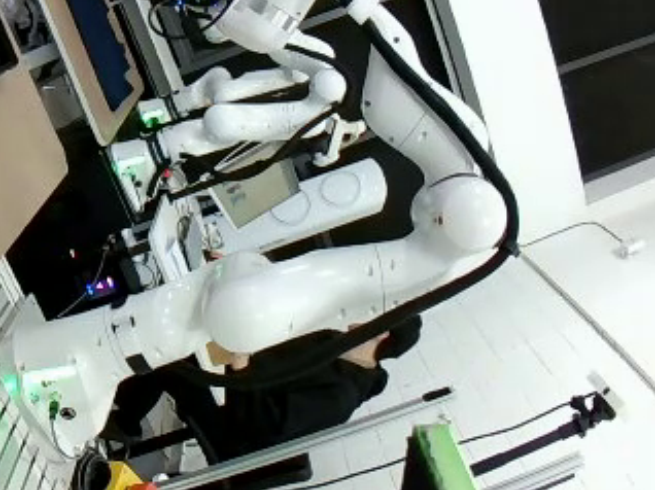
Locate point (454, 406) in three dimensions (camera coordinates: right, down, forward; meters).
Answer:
(0.693, 0.857, 3.915)

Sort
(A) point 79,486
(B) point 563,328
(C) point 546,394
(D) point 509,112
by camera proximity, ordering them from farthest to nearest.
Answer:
(D) point 509,112 → (B) point 563,328 → (C) point 546,394 → (A) point 79,486

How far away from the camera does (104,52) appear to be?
91.74 inches

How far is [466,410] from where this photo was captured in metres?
3.857

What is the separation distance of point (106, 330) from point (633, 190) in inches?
197.70

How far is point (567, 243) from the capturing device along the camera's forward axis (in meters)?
4.962

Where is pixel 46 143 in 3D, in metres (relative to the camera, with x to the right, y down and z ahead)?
(-0.410, -0.151, 1.036)

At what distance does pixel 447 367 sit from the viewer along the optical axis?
4255 mm

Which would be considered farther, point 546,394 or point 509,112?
point 509,112

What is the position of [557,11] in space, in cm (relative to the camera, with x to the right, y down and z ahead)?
(163.7, -159.6, 488.4)

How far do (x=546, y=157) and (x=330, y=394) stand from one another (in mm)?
2894

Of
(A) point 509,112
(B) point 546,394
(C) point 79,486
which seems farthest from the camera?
(A) point 509,112

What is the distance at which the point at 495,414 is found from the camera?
147.25 inches

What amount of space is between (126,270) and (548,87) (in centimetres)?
358.3

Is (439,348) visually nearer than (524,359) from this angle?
No

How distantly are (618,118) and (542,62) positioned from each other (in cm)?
89.1

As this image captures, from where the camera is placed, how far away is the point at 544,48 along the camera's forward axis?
4.759 meters

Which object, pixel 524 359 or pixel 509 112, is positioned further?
pixel 509 112

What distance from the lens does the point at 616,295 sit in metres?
4.234

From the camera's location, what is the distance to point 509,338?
428.3 centimetres

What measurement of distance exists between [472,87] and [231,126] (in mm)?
3084

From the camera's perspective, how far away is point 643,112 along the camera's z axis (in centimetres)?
523.9

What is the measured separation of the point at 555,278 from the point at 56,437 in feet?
13.554
